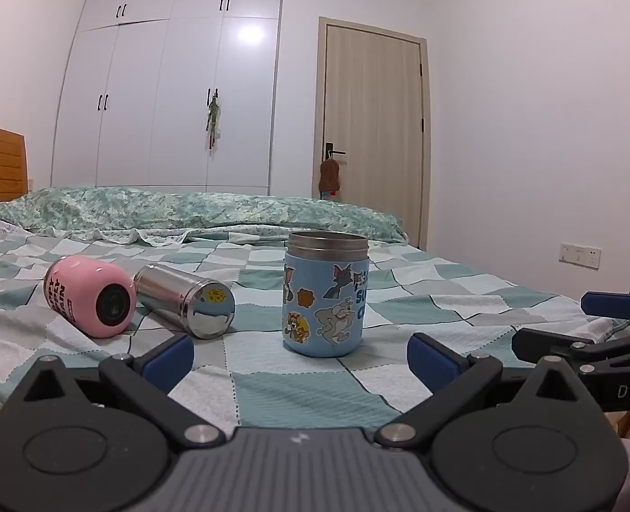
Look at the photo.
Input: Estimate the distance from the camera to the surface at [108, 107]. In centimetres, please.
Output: around 195 cm
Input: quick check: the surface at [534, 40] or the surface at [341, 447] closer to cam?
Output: the surface at [341, 447]
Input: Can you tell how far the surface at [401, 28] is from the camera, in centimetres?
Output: around 228 cm
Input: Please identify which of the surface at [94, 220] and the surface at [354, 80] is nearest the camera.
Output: the surface at [94, 220]
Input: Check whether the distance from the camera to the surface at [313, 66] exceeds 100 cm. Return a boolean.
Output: true
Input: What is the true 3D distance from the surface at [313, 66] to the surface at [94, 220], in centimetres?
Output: around 191 cm
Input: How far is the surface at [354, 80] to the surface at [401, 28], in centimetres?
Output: around 73 cm
